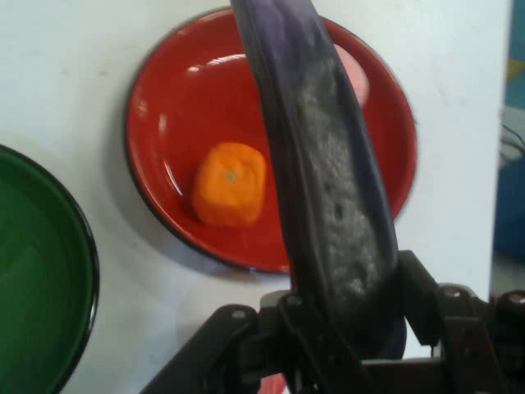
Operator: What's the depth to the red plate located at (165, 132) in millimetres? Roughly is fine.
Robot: 409 mm
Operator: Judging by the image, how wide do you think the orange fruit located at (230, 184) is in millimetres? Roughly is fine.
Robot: 53 mm
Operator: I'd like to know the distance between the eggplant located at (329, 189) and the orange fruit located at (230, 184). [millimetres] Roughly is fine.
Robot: 201 mm
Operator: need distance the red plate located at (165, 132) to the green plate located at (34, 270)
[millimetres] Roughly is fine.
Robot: 144 mm
